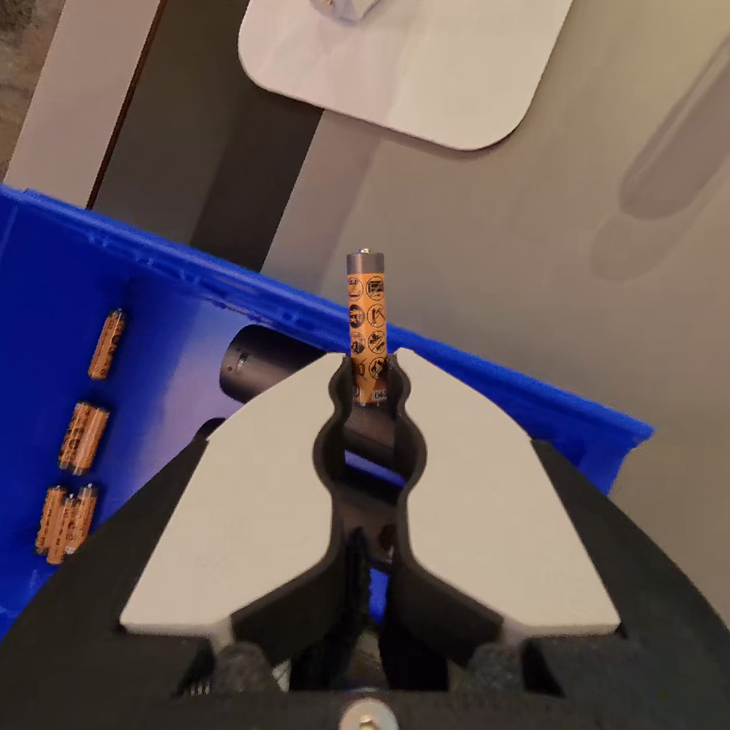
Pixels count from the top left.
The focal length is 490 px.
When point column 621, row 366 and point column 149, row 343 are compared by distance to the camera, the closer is point column 621, row 366.
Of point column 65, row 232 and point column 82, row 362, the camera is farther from point column 82, row 362.
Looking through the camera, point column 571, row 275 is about 25.5 centimeters away.
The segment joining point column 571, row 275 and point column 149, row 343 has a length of 24.0 centimeters.
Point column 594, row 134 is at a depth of 25.8 centimeters.
